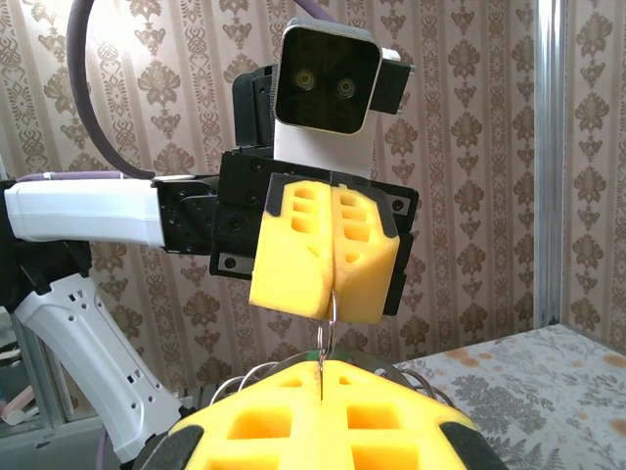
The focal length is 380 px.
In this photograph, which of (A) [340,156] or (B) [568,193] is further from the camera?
(B) [568,193]

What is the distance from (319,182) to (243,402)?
0.11 meters

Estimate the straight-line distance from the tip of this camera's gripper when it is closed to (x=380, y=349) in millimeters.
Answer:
764

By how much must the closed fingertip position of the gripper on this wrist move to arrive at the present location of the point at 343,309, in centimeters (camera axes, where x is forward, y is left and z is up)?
(2.5, -0.7, 1.2)

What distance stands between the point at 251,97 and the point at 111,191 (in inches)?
5.76

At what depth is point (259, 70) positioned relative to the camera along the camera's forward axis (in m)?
0.25

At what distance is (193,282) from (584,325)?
81.0 centimetres

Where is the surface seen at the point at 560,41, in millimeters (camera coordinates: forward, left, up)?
(741, -481, 379)

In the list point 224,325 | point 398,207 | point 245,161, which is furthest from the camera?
point 224,325

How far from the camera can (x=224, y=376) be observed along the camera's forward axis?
75.0 centimetres

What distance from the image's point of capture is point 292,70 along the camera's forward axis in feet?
0.53

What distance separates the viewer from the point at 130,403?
0.38 metres

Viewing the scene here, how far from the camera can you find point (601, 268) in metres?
0.74

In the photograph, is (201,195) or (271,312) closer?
(201,195)

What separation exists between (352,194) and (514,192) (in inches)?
30.60

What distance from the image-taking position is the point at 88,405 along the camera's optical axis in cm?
68.0

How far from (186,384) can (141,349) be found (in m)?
0.11

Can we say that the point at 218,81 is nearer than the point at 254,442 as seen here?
No

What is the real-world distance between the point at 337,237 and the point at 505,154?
0.79 meters

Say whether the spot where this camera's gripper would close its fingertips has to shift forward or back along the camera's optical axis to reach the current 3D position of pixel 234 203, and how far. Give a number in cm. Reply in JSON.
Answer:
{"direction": "forward", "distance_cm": 9.0}

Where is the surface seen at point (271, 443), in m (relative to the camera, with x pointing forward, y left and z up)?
(0.060, 0.007, -0.033)

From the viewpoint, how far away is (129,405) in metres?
0.38

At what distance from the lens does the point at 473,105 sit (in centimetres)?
76.1

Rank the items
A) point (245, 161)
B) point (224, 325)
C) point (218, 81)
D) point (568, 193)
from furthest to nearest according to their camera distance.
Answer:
point (568, 193) > point (224, 325) > point (218, 81) > point (245, 161)

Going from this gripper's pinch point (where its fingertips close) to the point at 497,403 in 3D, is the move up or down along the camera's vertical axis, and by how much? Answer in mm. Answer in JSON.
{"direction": "down", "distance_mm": 231}

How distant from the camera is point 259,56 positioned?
66.0 cm

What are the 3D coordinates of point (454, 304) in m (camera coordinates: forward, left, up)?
(0.835, -0.304, -0.152)
